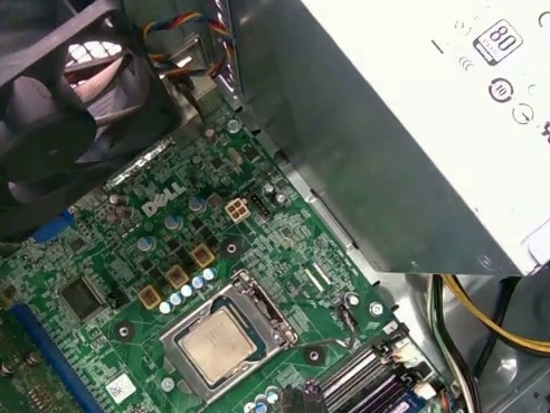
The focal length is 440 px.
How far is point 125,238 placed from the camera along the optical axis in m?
0.251

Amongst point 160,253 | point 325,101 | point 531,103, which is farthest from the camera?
point 160,253

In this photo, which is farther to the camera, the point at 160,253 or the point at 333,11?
the point at 160,253

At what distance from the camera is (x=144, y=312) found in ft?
0.805

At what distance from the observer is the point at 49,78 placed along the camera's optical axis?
13.8 cm

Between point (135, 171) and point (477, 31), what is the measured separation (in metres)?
0.194

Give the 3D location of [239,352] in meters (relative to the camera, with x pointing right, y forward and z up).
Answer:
(-0.019, 0.238, -0.080)

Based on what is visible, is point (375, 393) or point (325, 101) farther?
point (375, 393)

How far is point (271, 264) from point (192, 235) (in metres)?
0.048

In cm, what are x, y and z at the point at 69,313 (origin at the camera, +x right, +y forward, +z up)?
(-11.5, 24.4, -6.0)

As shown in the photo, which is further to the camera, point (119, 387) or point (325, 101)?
point (119, 387)

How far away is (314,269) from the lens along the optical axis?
0.824 feet

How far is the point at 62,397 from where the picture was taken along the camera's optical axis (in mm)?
216

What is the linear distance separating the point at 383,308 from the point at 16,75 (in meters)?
0.207

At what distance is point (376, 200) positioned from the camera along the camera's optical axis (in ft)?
0.576

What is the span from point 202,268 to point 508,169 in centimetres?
17.3

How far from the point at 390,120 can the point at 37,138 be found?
0.368 feet

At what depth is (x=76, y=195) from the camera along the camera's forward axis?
20.1cm

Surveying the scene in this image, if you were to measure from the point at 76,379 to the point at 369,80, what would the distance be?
21.7 centimetres

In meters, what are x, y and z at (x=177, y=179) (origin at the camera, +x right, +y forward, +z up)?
(-0.056, 0.256, 0.015)

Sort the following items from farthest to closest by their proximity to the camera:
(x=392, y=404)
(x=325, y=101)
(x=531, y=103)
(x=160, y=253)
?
(x=160, y=253) > (x=392, y=404) > (x=325, y=101) > (x=531, y=103)

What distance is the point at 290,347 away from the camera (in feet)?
0.797

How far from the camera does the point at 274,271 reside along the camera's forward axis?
9.84 inches
